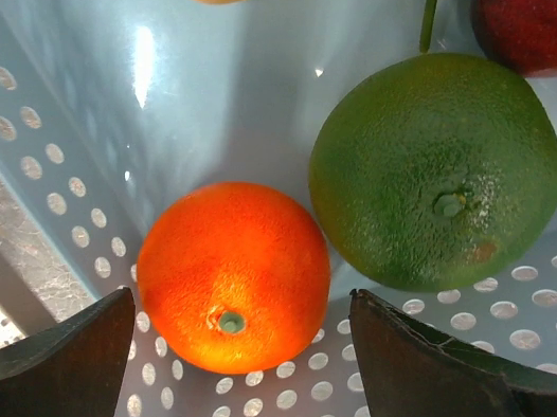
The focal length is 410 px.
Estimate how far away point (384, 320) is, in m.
0.113
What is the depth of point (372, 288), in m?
0.197
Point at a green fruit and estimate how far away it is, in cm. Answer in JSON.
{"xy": [437, 166], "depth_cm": 11.6}
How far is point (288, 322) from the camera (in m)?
0.140
